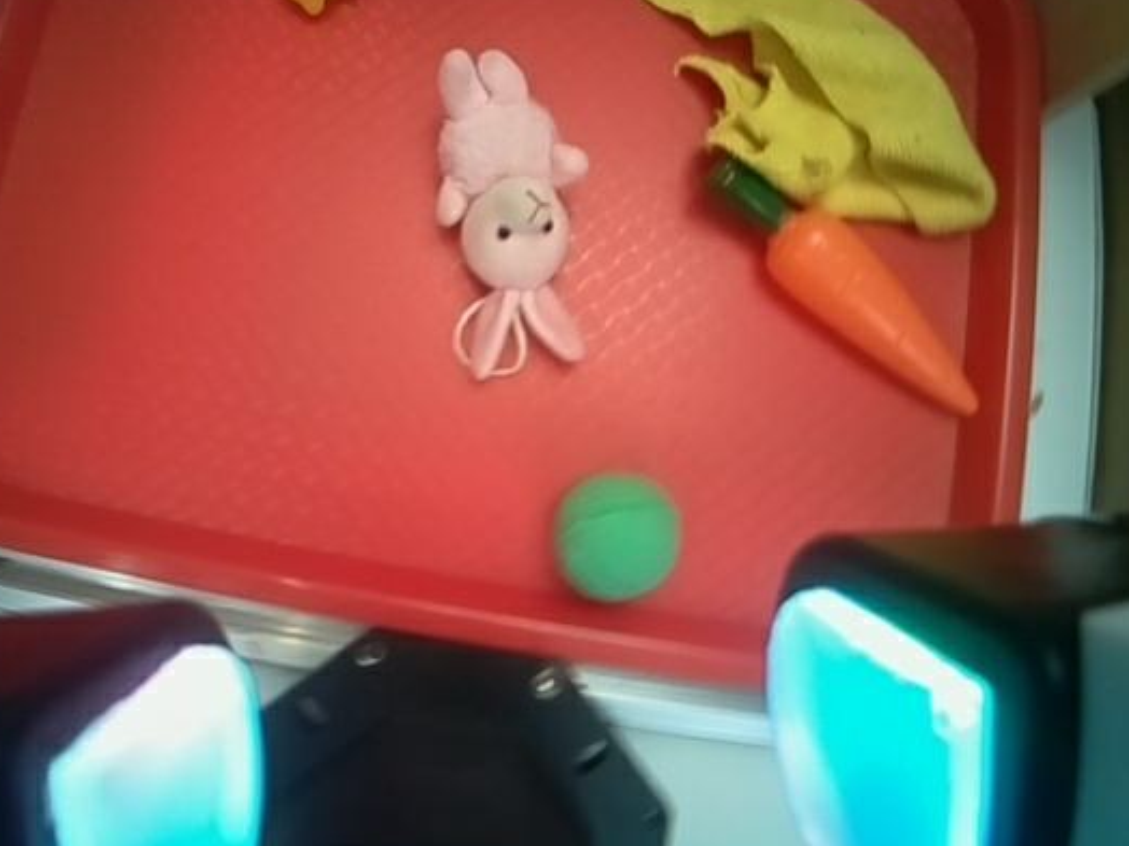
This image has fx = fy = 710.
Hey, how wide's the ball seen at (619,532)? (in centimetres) I'd estimate 3.9 centimetres.
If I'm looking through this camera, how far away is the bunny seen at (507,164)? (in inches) It's 9.2 inches away.
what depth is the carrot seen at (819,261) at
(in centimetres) The camera is 23.5 centimetres from the carrot seen at (819,261).
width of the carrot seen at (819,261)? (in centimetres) About 2.8 centimetres, judging by the image.
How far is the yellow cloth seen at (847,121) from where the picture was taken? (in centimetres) Roughly 24.6 centimetres from the viewpoint.
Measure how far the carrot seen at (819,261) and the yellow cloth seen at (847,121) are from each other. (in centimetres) That's roughly 5.5 centimetres.
